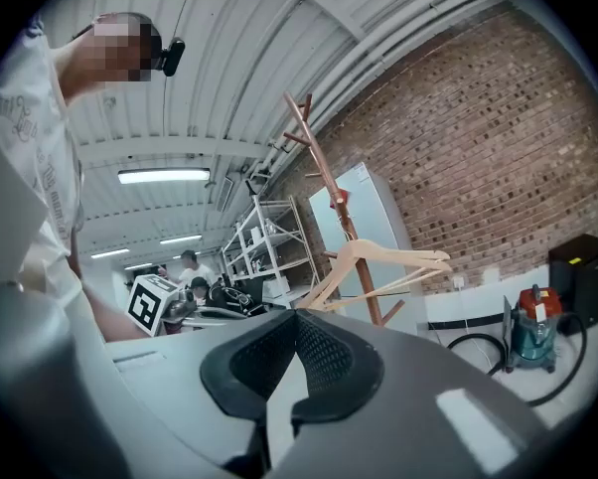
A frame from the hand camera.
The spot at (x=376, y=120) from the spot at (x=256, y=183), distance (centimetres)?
208.4 centimetres

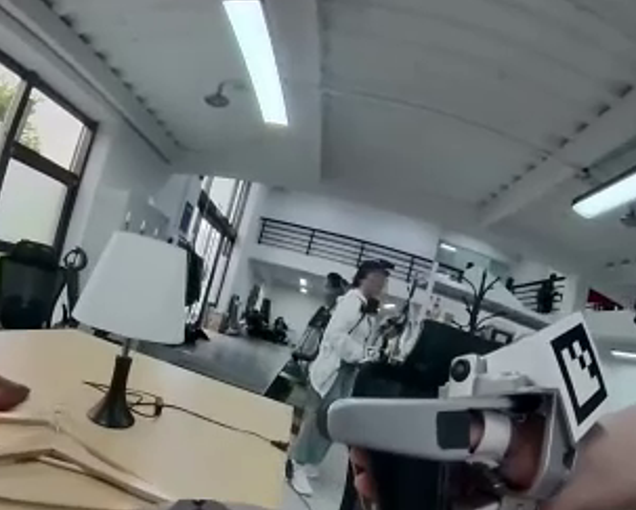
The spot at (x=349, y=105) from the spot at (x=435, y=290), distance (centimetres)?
188.6 centimetres

